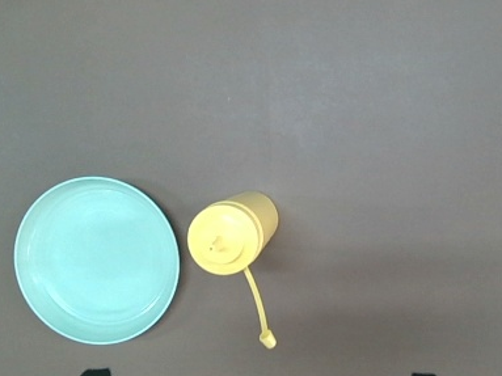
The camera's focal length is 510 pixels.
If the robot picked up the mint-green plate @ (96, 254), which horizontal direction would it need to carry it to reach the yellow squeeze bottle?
Right.
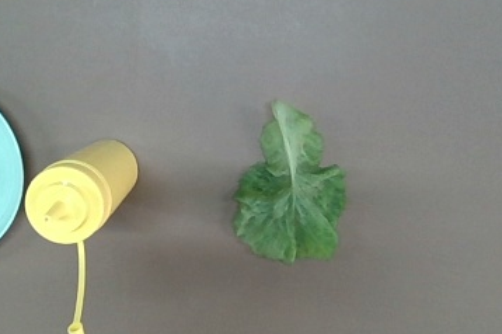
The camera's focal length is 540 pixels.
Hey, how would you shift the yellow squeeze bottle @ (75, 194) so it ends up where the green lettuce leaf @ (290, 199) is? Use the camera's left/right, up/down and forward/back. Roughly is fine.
Right 18 cm, down 1 cm, forward 15 cm.
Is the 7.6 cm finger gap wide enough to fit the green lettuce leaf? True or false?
False.
